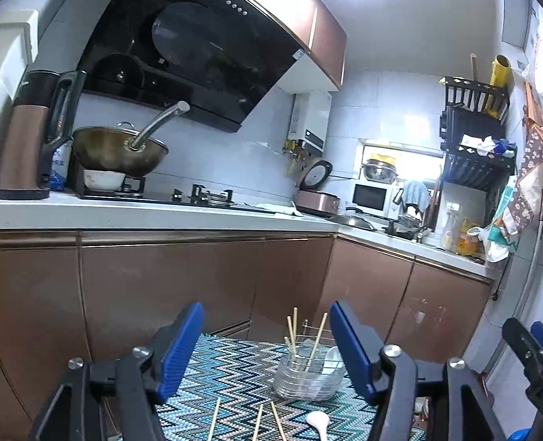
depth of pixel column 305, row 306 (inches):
47
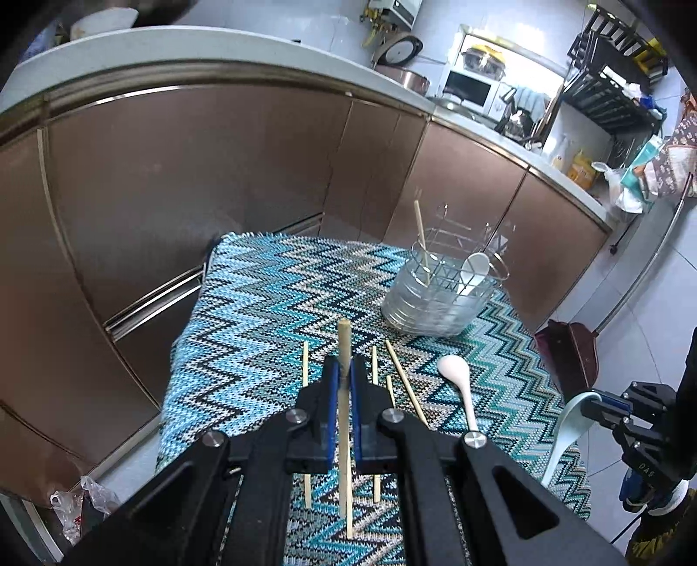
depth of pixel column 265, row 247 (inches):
17
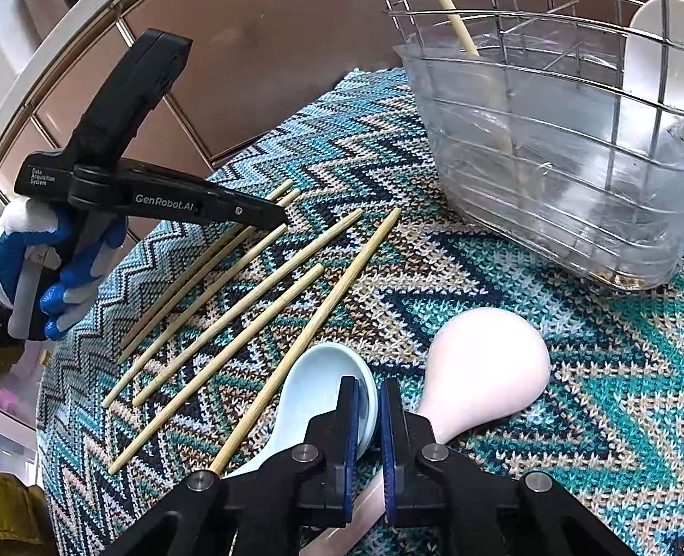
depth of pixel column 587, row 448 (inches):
3
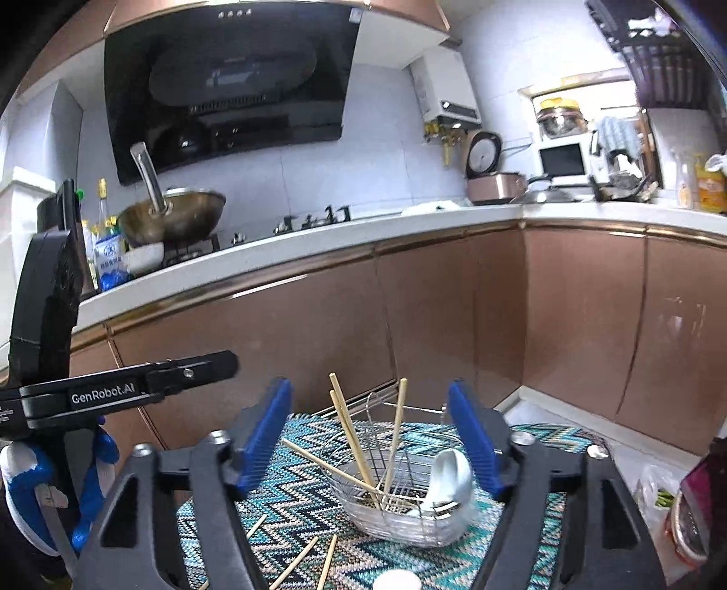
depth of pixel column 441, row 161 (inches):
52
